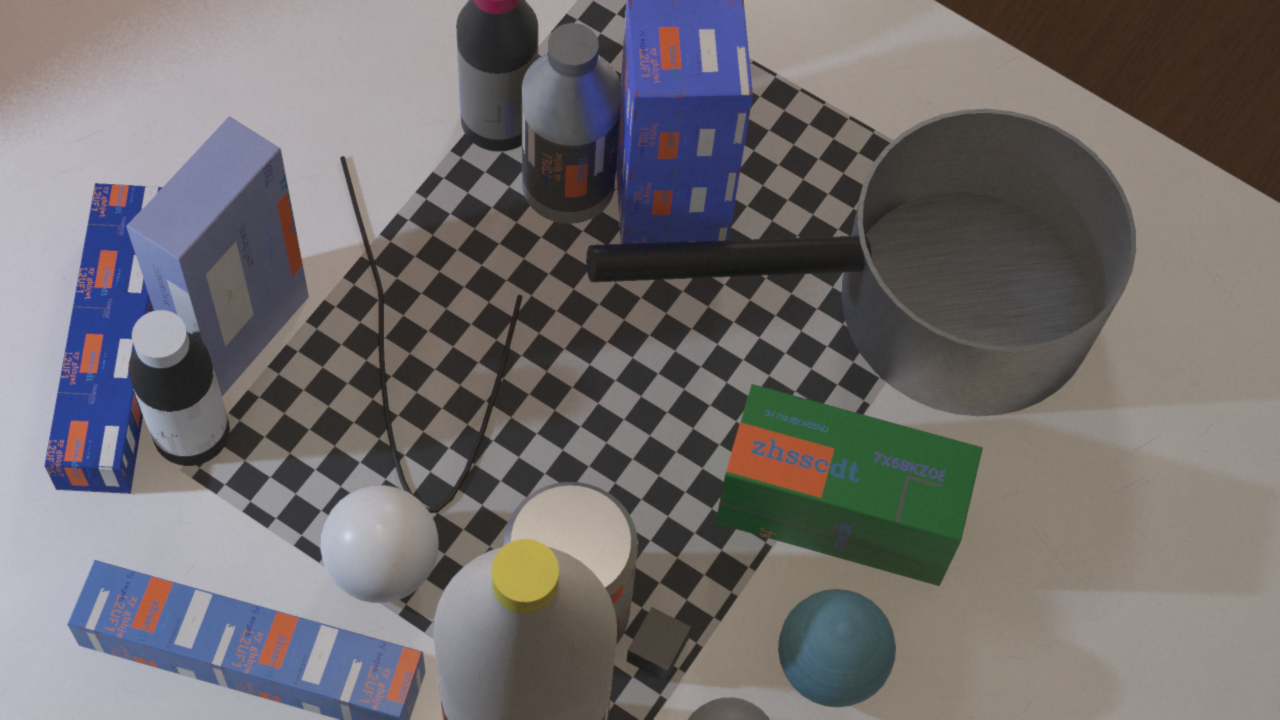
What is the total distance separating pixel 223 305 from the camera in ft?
4.142

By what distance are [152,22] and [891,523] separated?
0.614 meters

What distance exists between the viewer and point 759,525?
129.7 centimetres

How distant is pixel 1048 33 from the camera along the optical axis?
265.3 cm

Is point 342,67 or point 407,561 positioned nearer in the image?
point 407,561

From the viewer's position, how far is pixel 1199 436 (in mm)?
1356

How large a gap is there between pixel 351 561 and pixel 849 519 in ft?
0.945

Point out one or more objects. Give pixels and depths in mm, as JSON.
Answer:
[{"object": "box", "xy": [101, 353], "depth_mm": 1305}, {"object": "pot", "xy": [954, 256], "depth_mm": 1401}]

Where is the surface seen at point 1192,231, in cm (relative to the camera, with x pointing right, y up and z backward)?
(36.5, 8.5, -142.4)

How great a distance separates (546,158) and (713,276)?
14.1 cm

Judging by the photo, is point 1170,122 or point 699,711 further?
point 1170,122

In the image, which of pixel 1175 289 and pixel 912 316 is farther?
pixel 1175 289

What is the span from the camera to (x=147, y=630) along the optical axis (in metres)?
1.227

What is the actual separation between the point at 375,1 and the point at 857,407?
17.23 inches

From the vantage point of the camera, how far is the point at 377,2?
1476 mm

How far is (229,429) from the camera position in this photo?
4.347 feet

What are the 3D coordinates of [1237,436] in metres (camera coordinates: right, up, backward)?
(0.376, -0.048, -1.357)

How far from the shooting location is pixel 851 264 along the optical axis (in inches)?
51.03
